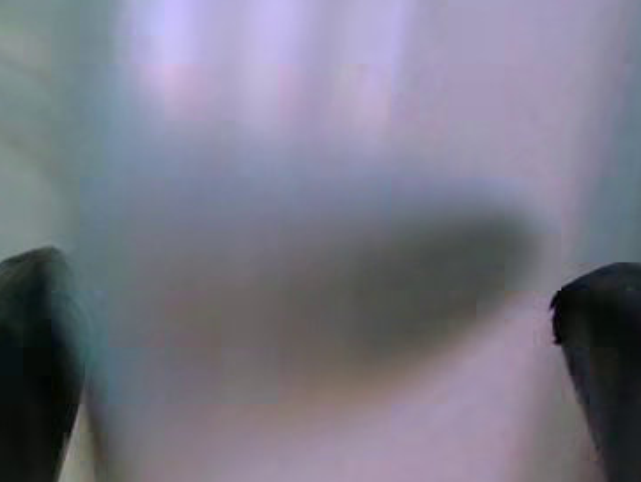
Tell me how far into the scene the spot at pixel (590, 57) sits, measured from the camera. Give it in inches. 4.0 inches from the camera.
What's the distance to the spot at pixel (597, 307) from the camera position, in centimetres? I'd estimate 9.0 centimetres.
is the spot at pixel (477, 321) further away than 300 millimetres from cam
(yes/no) No.
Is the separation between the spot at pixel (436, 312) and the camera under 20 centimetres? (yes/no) Yes.
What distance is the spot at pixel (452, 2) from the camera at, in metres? I'd estimate 0.102 metres.
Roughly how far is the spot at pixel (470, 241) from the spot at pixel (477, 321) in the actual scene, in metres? Around 0.013 metres, point to point.
